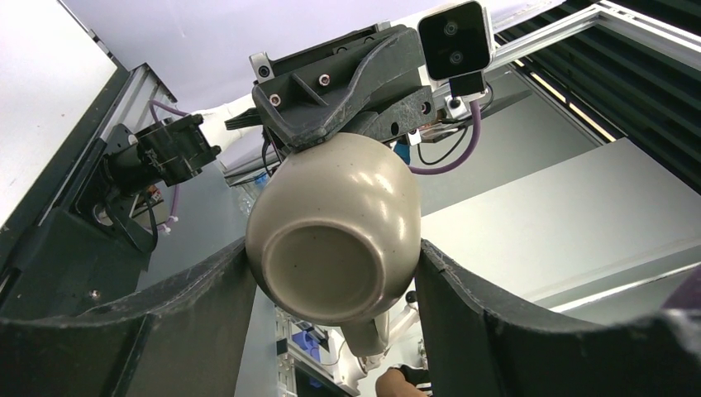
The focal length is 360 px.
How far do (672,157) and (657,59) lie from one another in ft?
2.133

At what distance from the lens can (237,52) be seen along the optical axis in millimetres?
720

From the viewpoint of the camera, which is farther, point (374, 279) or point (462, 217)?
point (462, 217)

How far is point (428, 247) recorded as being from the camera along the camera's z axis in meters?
0.127

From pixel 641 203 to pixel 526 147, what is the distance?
893 mm

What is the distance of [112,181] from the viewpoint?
1.596 ft

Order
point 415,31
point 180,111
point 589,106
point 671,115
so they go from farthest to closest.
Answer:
point 589,106, point 671,115, point 180,111, point 415,31

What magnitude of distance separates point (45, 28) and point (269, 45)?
357 mm

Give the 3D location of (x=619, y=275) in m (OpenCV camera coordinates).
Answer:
(1.706, 0.453, 2.225)

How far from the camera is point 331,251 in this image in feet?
0.355

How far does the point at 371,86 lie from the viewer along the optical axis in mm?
182

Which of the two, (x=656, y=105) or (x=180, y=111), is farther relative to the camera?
(x=656, y=105)

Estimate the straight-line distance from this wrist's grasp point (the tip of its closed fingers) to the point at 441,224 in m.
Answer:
2.786

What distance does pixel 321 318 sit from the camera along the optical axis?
11.7 cm

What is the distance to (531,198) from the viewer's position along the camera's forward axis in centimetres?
267.6

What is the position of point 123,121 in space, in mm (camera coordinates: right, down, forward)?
(-369, -133, 581)

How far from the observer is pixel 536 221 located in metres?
2.569

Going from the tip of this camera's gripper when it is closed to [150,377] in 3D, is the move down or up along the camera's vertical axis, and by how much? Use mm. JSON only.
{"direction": "down", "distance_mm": 17}

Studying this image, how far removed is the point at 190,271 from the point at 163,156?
40.8cm

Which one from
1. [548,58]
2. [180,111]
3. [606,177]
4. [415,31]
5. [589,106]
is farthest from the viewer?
[548,58]

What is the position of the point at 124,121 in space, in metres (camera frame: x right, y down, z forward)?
(-0.370, -0.135, 0.584)

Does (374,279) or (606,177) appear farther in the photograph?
(606,177)

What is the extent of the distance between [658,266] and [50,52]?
2956 mm

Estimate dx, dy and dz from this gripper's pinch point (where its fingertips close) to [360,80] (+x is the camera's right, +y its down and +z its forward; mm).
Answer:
(11, -76, 23)

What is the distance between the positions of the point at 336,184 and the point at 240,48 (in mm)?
710

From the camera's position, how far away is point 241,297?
122 millimetres

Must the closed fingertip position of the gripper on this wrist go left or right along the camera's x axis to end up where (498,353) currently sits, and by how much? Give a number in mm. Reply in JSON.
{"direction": "right", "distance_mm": 32}
